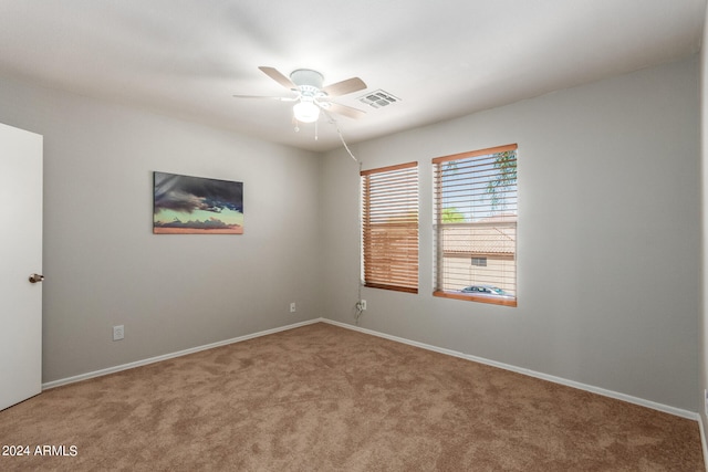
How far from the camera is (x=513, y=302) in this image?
3225 millimetres

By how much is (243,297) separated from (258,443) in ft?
7.52

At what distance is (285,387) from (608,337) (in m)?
2.60

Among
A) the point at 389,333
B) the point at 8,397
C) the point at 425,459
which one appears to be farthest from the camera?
the point at 389,333

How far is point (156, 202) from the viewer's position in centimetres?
346

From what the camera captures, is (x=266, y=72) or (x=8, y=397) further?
(x=8, y=397)

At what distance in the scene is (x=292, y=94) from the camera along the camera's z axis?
3.00m

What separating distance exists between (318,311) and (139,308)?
234 centimetres

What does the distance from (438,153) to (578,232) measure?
1.56m

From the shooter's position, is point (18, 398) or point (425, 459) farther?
point (18, 398)

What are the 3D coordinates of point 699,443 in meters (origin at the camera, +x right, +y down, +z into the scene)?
(2.08, 1.25, 2.08)

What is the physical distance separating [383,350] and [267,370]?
1250mm

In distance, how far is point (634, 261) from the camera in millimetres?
2592

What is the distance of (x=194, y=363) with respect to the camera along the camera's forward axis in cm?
342

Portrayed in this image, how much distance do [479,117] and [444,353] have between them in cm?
245

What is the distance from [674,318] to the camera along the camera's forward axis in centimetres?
243

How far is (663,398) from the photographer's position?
8.11 feet

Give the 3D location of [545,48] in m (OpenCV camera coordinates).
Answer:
(1.26, -1.23, 2.26)

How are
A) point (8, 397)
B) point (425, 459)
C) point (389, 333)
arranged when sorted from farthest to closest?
point (389, 333) → point (8, 397) → point (425, 459)

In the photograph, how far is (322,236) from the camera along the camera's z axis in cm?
508

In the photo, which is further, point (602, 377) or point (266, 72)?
point (602, 377)

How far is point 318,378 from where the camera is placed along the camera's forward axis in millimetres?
3039

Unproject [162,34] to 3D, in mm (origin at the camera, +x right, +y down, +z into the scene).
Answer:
(-1178, -1236, 2123)
